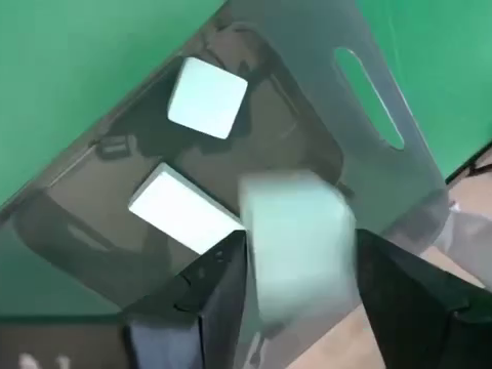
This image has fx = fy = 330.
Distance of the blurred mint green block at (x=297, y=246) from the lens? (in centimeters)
9
